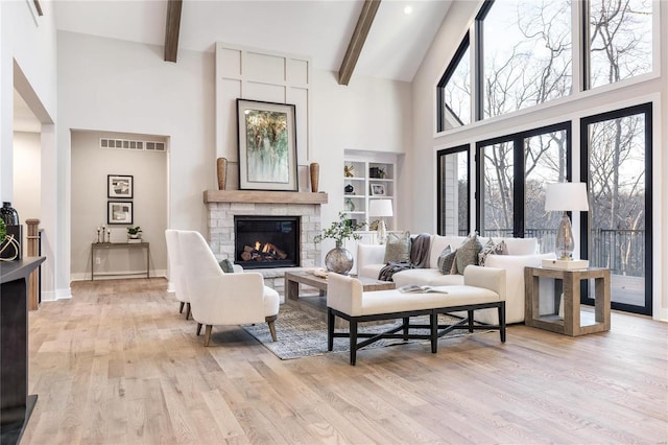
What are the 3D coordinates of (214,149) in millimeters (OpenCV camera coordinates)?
(-1697, -1030, 6840)

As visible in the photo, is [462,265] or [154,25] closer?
[462,265]

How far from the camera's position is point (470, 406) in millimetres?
2461

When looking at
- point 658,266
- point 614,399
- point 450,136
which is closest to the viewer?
point 614,399

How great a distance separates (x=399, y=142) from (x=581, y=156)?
3.35m

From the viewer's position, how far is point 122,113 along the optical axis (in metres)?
6.38

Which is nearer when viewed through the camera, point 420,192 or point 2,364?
point 2,364

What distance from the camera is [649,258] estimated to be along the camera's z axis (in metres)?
4.81

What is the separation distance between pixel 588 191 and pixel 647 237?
31.5 inches

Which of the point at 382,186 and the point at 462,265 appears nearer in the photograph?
the point at 462,265

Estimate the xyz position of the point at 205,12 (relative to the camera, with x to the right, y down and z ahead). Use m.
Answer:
(-1.71, -2.79, 6.39)

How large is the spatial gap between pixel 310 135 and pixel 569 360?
5.04 meters

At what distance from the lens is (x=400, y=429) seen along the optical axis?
2188 mm

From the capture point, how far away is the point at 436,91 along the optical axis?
7.83 m

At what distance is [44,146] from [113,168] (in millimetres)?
2515

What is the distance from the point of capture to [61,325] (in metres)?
4.48

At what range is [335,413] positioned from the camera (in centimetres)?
239

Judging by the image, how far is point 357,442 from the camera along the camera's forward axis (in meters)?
2.06

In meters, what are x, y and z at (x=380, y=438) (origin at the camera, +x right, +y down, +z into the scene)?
(0.20, 0.94, 2.10)

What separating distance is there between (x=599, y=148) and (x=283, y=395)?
4.54m

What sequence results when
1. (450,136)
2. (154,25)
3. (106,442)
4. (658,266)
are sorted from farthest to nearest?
(450,136)
(154,25)
(658,266)
(106,442)

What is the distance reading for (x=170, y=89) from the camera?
664 centimetres

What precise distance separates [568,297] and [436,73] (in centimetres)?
486
